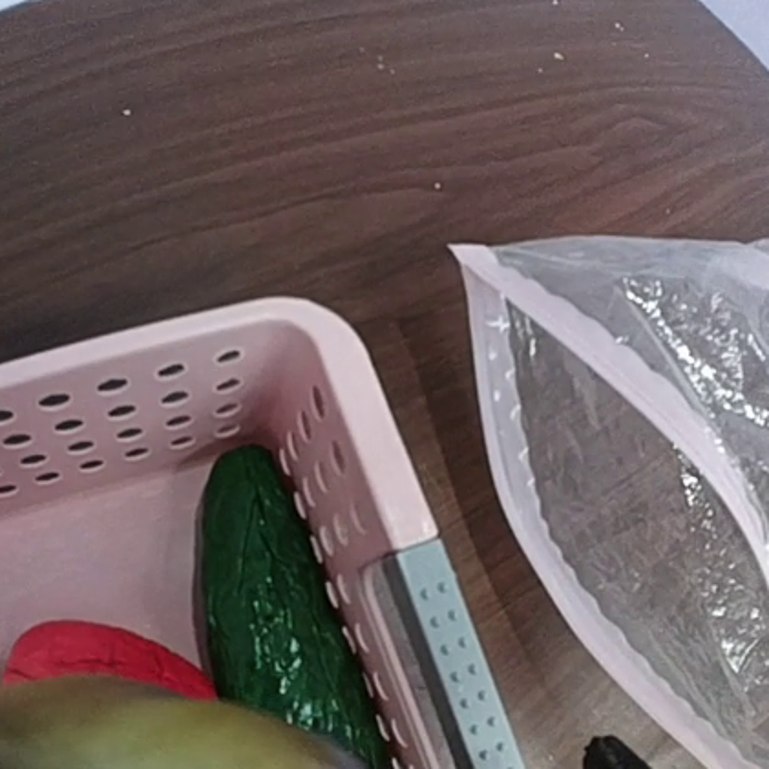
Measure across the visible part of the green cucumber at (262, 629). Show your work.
Real span ≈ 3.8 cm
Opposite edges: (209, 650), (330, 603)
Apparent span = √((330 - 209)² + (650 - 603)²) = 130 px
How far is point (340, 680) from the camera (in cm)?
16.3
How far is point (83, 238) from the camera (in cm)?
22.4
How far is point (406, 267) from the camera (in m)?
0.254
